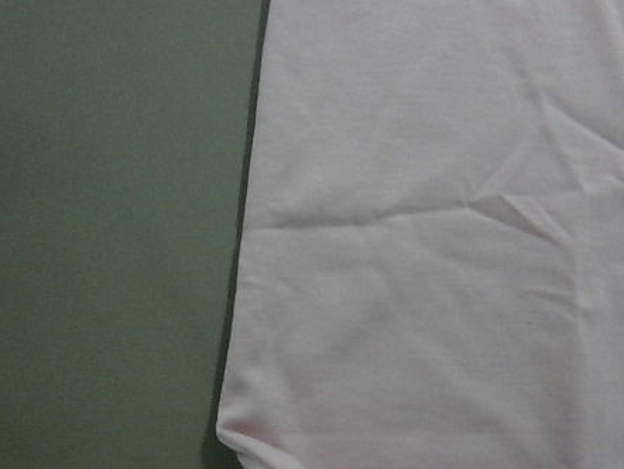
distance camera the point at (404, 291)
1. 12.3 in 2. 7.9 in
2. 7.9 in
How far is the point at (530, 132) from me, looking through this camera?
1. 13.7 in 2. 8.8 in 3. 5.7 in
2. 8.8 in
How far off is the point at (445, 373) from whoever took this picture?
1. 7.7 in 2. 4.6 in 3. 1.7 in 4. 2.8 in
1. 7.7 in
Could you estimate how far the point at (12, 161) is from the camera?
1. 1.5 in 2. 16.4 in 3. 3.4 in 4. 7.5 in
4. 7.5 in
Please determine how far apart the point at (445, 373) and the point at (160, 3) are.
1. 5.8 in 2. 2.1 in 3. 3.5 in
1. 5.8 in
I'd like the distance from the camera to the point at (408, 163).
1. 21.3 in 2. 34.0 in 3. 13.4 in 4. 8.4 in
4. 8.4 in
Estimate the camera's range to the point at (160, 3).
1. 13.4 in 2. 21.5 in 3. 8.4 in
3. 8.4 in
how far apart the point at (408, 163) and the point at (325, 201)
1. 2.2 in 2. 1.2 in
2. 1.2 in
